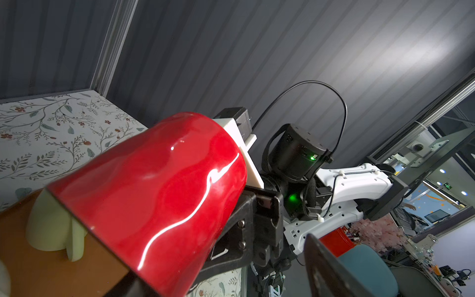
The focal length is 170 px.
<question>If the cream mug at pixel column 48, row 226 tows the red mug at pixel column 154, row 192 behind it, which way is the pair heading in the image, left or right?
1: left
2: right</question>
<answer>1</answer>
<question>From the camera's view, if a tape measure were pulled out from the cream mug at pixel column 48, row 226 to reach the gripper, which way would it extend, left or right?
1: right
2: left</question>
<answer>1</answer>
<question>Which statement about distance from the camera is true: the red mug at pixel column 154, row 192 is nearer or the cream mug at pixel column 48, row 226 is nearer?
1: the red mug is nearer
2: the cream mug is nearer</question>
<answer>1</answer>
